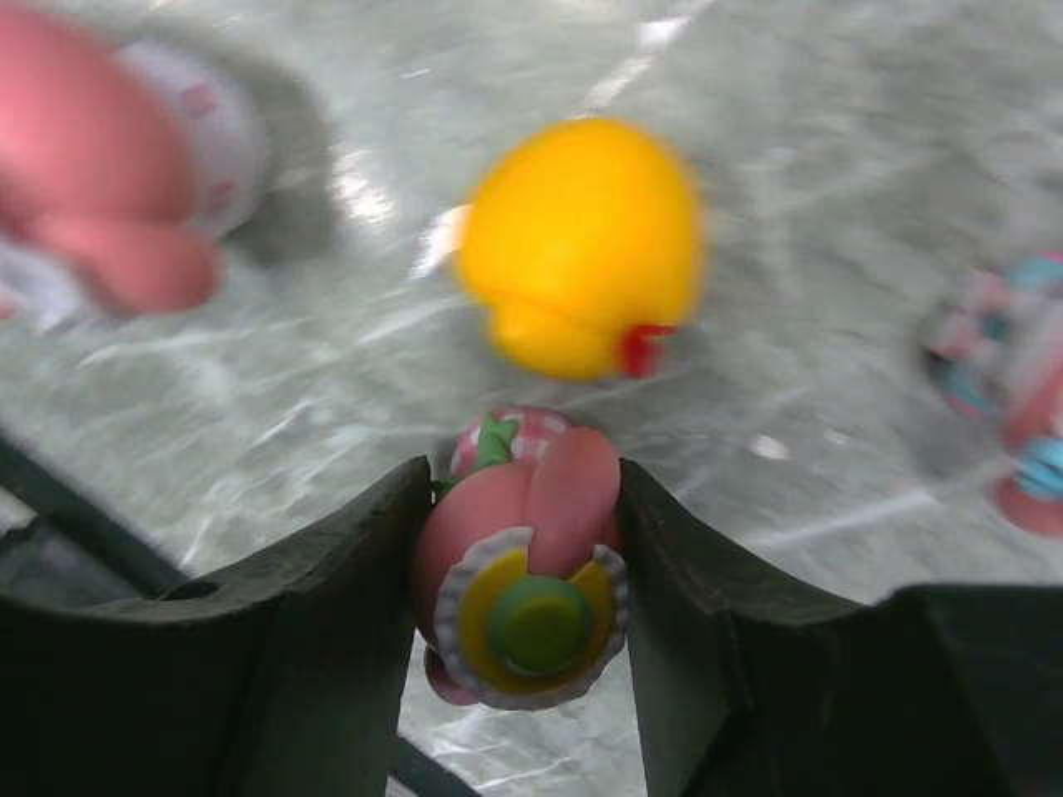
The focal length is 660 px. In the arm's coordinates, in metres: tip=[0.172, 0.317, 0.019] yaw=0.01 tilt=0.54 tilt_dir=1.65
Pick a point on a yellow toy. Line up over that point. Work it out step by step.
Yellow toy: pixel (582, 244)
Where the gripper would land: (520, 475)
Gap right in the image: about 0.013 m
Gap up in the image: about 0.057 m
Image right, in the arm's axes = (cos(yaw), sin(yaw)) = (cos(0.01), sin(0.01)) = (1.000, 0.010)
Image up, in the arm's axes = (-sin(yaw), cos(yaw)) = (-0.010, 1.000)
Move = gap right * image right + gap up * image up = 0.013 * (1.000, 0.010) + 0.057 * (-0.010, 1.000) = (0.012, 0.057) m
Target = tip + move = (0.172, 0.317) + (0.012, 0.057) = (0.184, 0.374) m
Length of the move = sqrt(0.012^2 + 0.057^2) = 0.058 m
Lined up before moving (within 0.02 m)? 0.058 >= 0.02, so no
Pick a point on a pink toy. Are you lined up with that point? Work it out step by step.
Pink toy: pixel (519, 565)
Where the gripper would land: (520, 475)
Gap right in the image: about 0.004 m
Gap up in the image: about 0.006 m, ignoring height (the point only appears below the landing spot because of the viewpoint)
Image right, in the arm's axes = (cos(yaw), sin(yaw)) = (cos(0.01), sin(0.01)) = (1.000, 0.010)
Image up, in the arm's axes = (-sin(yaw), cos(yaw)) = (-0.010, 1.000)
Move = gap right * image right + gap up * image up = 0.004 * (1.000, 0.010) + 0.006 * (-0.010, 1.000) = (0.004, 0.006) m
Target = tip + move = (0.172, 0.317) + (0.004, 0.006) = (0.176, 0.323) m
Length of the move = sqrt(0.004^2 + 0.006^2) = 0.007 m
Lined up (within 0.02 m)? 0.007 < 0.02, so yes
